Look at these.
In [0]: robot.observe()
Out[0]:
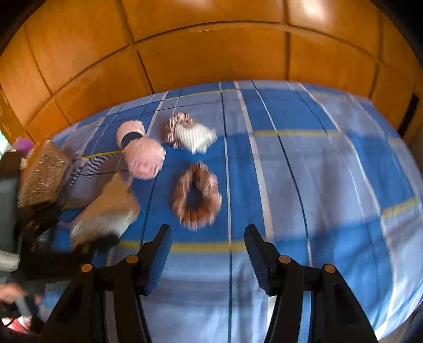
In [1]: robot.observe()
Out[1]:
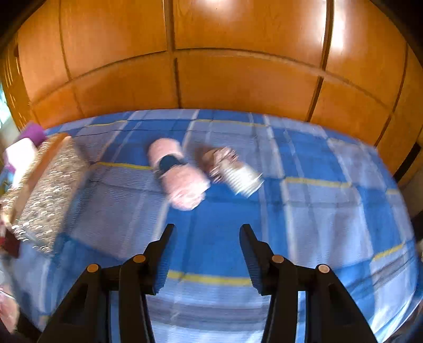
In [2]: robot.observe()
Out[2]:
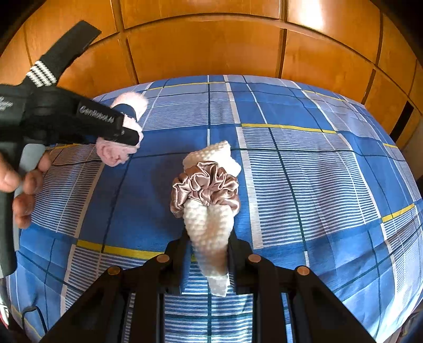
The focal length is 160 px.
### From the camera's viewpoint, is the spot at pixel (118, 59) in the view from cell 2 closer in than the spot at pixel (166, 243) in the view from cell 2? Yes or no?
No.

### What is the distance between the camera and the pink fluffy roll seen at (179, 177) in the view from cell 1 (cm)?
20.4 centimeters.

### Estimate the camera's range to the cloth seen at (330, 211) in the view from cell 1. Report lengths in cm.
20.7 centimeters.

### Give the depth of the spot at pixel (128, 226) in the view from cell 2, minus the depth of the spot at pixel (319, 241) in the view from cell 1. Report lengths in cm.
-5.0 centimeters.

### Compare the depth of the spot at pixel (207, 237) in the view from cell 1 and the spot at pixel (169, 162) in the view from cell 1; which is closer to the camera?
The spot at pixel (207, 237) in the view from cell 1.

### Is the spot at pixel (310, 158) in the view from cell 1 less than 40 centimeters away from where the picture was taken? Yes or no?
Yes.

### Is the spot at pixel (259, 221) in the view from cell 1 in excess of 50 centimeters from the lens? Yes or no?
No.

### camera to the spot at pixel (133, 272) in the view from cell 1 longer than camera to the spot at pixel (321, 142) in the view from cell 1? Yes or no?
No.

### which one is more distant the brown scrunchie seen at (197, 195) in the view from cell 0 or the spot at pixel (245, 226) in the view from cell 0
The brown scrunchie seen at (197, 195) in the view from cell 0.

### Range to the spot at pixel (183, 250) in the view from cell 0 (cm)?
14.8 centimeters.

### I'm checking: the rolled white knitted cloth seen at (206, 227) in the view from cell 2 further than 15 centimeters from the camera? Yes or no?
No.

